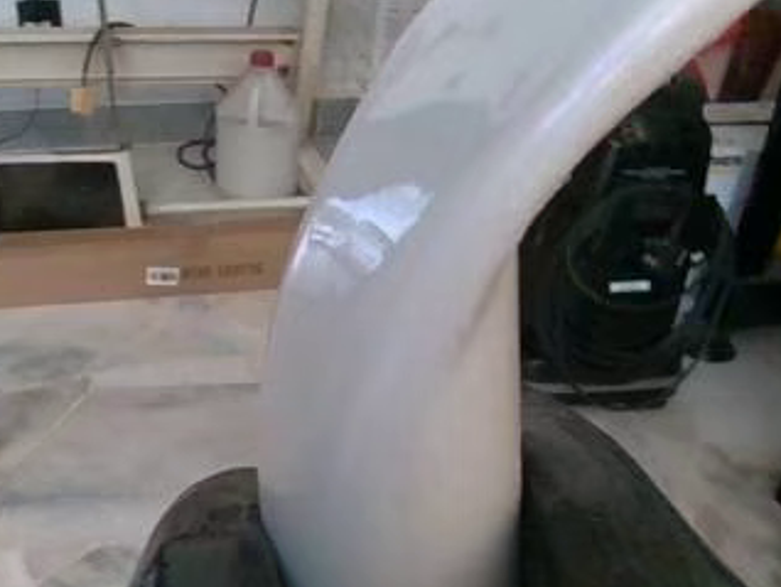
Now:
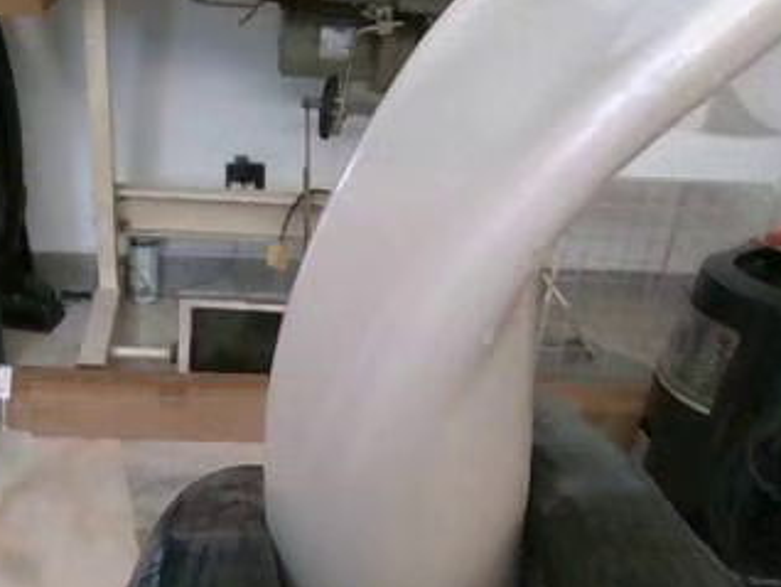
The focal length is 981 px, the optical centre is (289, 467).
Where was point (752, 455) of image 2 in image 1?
[572, 259]
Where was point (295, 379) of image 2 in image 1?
moved
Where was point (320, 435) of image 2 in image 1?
moved
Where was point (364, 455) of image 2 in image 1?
moved
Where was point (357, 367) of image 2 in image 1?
moved
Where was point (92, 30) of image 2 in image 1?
out of view
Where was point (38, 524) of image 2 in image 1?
out of view
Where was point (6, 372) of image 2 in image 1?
out of view
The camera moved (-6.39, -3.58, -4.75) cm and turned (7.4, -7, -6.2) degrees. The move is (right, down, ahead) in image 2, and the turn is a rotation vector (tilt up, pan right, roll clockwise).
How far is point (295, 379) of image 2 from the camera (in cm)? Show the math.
Same point in image 1: it moved, so can't triangulate
Estimated depth ≈ 7.1 cm
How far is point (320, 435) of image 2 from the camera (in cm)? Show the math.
Same point in image 1: it moved, so can't triangulate
Estimated depth ≈ 6.9 cm
